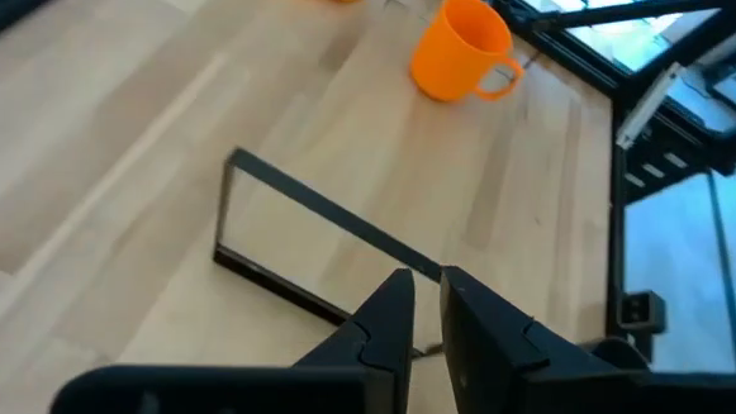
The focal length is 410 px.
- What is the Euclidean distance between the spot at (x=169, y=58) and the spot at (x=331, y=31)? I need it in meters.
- Around 0.211 meters, point to point.
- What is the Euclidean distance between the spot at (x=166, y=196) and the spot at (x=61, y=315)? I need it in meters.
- Around 0.122 meters, point to point.
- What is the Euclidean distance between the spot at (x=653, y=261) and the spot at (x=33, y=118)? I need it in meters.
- Around 2.539 meters, point to point.
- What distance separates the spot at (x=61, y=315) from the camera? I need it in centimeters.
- Looks like 31.5 centimeters.
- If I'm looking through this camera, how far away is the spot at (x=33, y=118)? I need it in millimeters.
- I'd say 365 millimeters.
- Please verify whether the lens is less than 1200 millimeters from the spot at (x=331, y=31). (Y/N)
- Y
